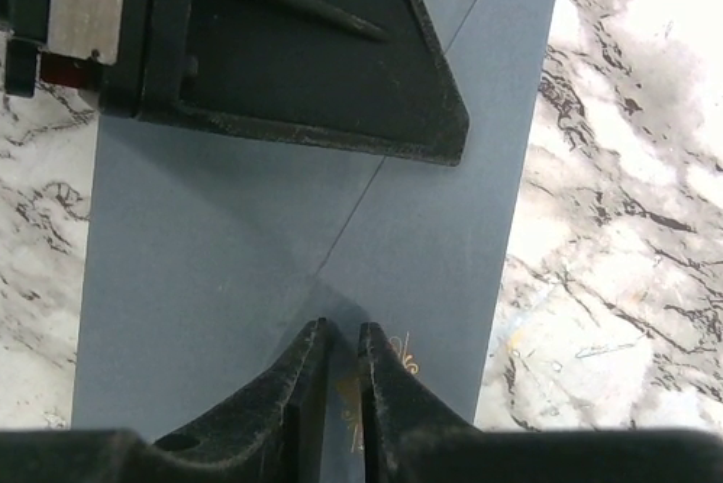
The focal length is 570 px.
[request] What is the separation between the fingertips and the gold monogram at pixel [349, 399]?
[reply] 0.8 inches
